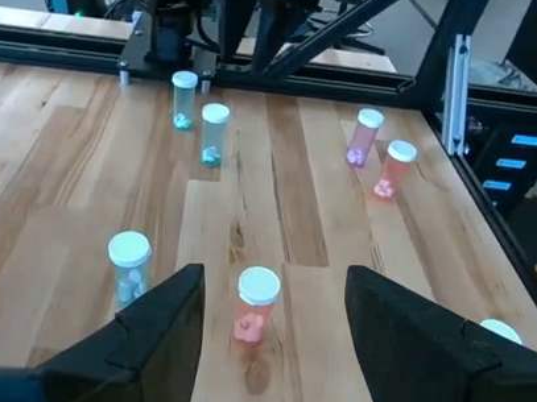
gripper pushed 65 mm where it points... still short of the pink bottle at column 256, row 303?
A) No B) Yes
B)
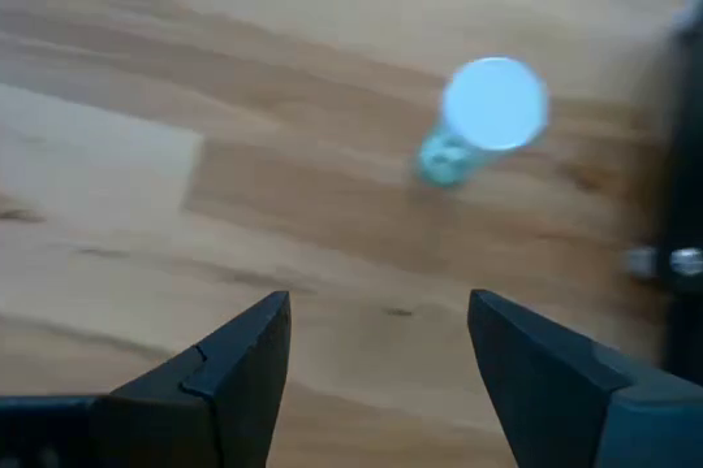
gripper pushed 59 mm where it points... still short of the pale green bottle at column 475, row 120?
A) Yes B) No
B)
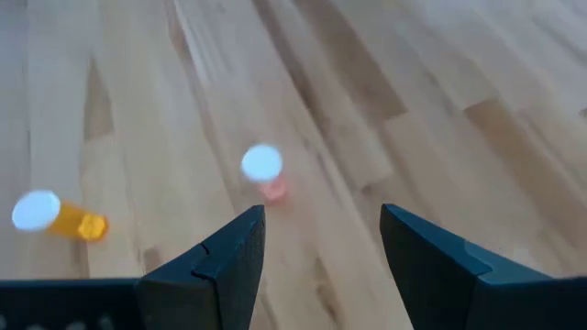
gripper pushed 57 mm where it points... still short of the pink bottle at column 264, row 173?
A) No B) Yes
B)
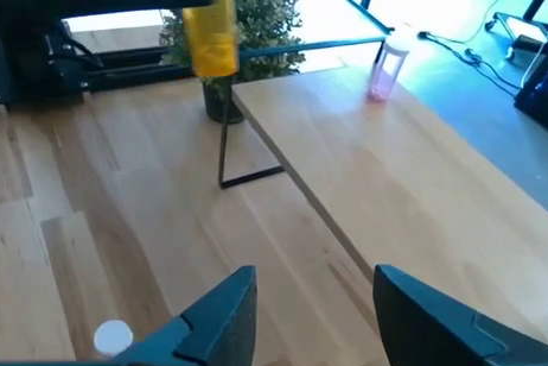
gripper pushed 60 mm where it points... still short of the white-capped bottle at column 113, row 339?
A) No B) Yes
B)
